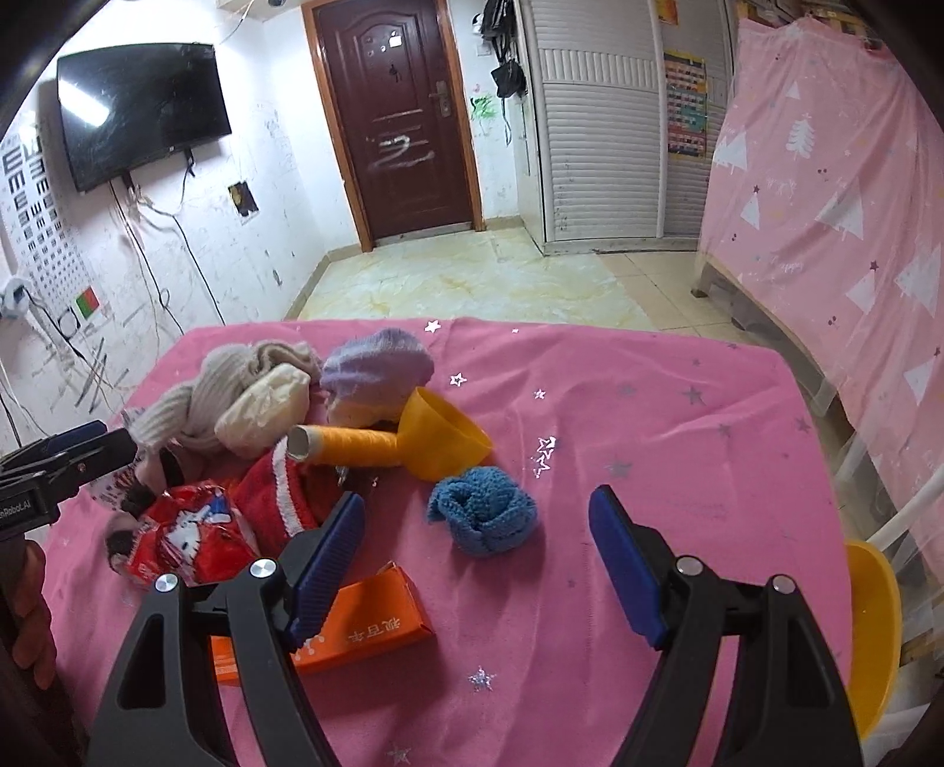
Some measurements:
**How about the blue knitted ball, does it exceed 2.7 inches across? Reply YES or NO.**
NO

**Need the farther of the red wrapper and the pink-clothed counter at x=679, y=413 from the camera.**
pink-clothed counter

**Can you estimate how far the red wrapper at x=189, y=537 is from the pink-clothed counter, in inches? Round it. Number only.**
9

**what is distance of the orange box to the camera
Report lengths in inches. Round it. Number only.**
4

